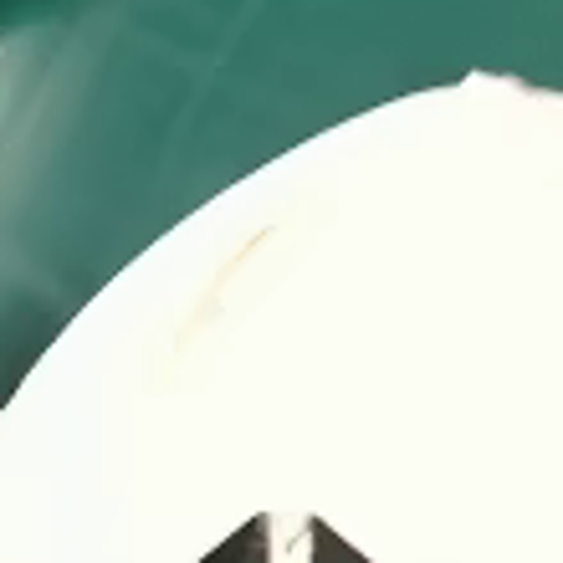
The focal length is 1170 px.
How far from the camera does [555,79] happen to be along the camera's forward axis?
1.624ft

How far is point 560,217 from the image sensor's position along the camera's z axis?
0.45m

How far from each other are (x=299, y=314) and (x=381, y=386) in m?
0.05

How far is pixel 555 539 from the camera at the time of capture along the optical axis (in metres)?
0.42

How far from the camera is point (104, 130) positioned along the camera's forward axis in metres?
0.60

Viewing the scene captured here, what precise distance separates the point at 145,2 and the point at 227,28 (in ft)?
0.17

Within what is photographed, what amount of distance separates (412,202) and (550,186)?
0.06 meters

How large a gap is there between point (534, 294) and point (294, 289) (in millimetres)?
100

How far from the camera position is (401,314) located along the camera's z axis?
1.535ft

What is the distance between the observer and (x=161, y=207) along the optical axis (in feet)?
1.88

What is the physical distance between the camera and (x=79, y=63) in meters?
0.61

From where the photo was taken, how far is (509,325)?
0.45 meters

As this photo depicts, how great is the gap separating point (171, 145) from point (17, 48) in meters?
0.12

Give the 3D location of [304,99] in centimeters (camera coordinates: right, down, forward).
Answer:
(1.0, -8.3, 55.0)

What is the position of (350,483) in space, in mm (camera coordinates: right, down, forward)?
(27, 80, 460)

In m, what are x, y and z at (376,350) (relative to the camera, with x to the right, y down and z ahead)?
(0.038, 0.028, 0.469)

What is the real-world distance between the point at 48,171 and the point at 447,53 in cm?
21.4

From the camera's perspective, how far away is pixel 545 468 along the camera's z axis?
431 mm
